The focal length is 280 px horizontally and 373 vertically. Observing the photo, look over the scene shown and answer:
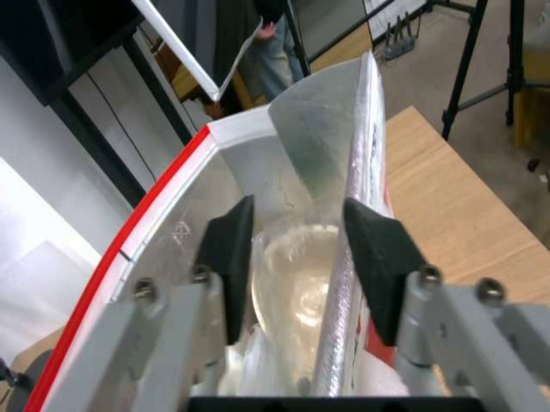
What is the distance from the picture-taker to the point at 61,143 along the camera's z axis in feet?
2.67

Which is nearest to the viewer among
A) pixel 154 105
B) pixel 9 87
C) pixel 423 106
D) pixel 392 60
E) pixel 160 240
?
pixel 160 240

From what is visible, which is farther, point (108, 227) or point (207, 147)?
point (108, 227)

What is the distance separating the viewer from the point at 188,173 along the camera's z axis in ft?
1.09

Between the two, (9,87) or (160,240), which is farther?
(9,87)

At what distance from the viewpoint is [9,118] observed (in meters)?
0.70

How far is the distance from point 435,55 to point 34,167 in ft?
7.89

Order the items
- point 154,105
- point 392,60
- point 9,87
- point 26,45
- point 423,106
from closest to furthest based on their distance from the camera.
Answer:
point 26,45 → point 9,87 → point 154,105 → point 423,106 → point 392,60

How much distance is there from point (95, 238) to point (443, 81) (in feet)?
6.87

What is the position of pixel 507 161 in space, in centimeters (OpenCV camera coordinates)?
(111.1, -18.2, 131.9)

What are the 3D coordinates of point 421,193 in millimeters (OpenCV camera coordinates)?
(268, -25, 509)

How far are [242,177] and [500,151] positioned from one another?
5.037ft

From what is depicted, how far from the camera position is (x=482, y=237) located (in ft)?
1.36

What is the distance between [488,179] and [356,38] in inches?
59.86

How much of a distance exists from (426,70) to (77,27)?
6.934ft

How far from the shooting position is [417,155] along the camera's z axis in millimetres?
568

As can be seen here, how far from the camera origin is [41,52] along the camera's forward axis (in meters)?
0.60

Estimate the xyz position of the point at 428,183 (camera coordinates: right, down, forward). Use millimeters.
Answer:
(284, -39, 515)

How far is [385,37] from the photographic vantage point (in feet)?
8.07

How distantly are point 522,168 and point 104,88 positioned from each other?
5.825 ft

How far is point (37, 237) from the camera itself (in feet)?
2.30

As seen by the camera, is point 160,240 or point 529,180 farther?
point 529,180

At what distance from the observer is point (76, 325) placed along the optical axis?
233mm
